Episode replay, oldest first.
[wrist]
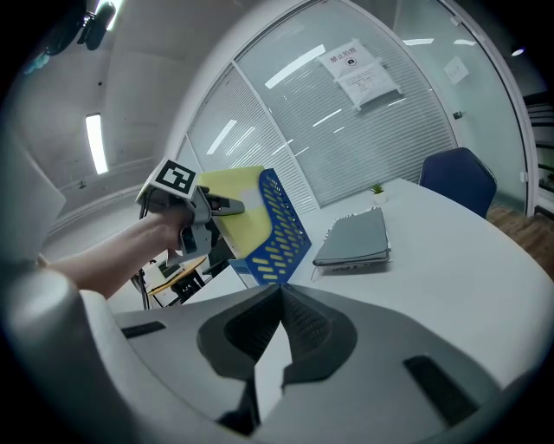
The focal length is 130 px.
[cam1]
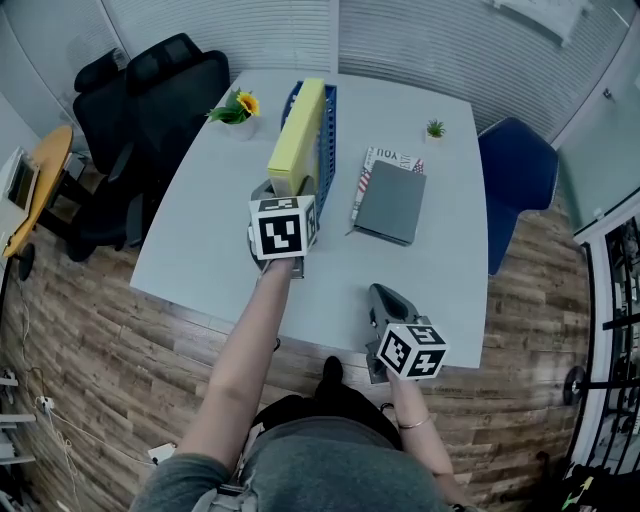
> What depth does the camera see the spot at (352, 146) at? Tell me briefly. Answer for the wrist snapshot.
Maybe 67.7 cm.
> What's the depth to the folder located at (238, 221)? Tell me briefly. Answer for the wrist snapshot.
Looks like 27.3 cm.
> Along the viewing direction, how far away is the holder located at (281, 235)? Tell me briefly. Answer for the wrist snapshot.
Around 35.4 cm.
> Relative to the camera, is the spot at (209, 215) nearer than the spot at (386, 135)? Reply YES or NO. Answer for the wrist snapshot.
YES.
